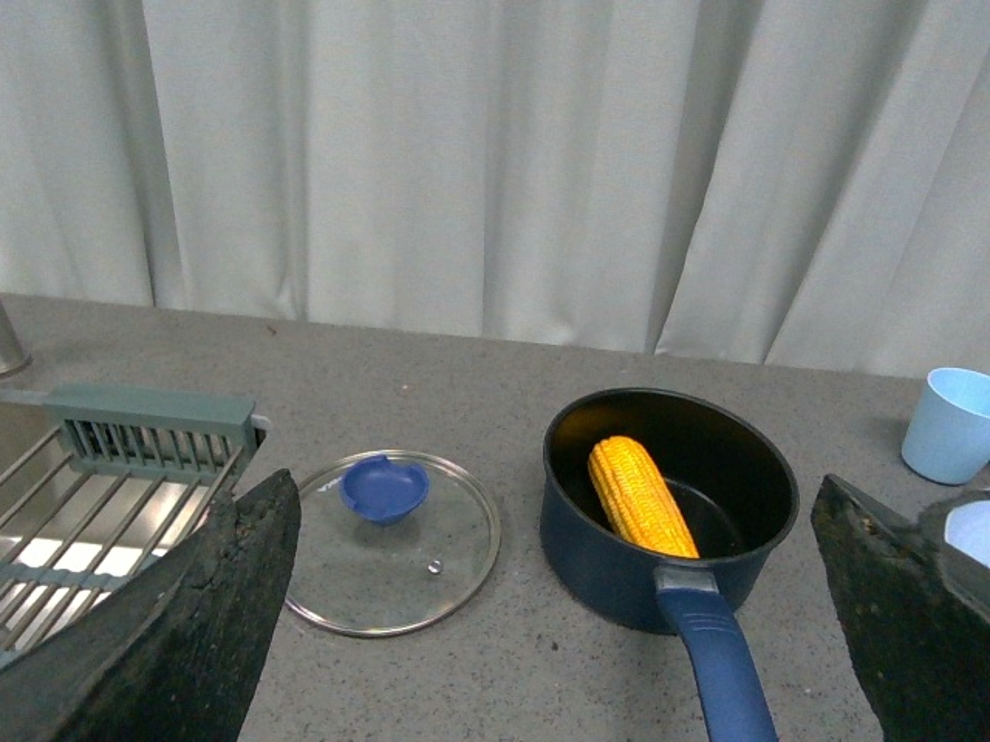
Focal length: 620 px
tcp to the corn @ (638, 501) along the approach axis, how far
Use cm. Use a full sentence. The along-axis distance from the fingertips to the corn @ (638, 501) works out to 24.5 cm.
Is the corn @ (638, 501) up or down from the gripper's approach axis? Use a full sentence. In the gripper's frame, pointing straight at the corn @ (638, 501) requires the gripper to move down.
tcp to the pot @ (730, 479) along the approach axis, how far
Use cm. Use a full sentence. The along-axis distance from the fingertips to the pot @ (730, 479) works out to 29.8 cm.
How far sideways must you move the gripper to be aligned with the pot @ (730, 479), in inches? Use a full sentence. Compared with the fingertips, the pot @ (730, 479) sits off to the side by 6.9 in to the right.
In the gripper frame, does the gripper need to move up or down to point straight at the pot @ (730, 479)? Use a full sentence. For pointing at the pot @ (730, 479), the required vertical shift in the tool frame is down.
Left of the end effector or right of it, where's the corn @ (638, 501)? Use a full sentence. With the gripper as reference, the corn @ (638, 501) sits to the right.
